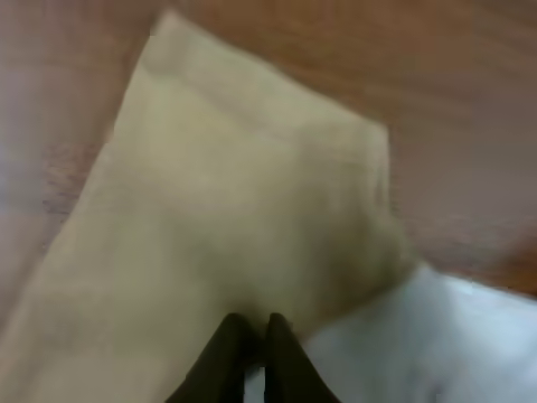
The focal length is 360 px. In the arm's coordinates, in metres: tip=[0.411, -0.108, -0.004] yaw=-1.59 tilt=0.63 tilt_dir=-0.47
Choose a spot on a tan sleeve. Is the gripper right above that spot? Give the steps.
Tan sleeve: at (224, 224)
Spot straight below the gripper: (241, 319)
Gap right in the image ≈ -0.006 m
Gap up in the image ≈ 0.028 m
Image right, in the arm's axes = (cos(yaw), sin(yaw)) = (cos(-1.59), sin(-1.59)) = (-0.019, -1.000)
Image up, in the arm's axes = (-sin(yaw), cos(yaw)) = (1.000, -0.019)
Move = gap right * image right + gap up * image up = -0.006 * (-0.019, -1.000) + 0.028 * (1.000, -0.019) = (0.028, 0.005) m
Goal = tip + move = (0.411, -0.108) + (0.028, 0.005) = (0.439, -0.103) m
Distance to move = sqrt(0.028^2 + 0.005^2) = 0.028 m
Lined up (within 0.02 m)? 0.028 >= 0.02, so no
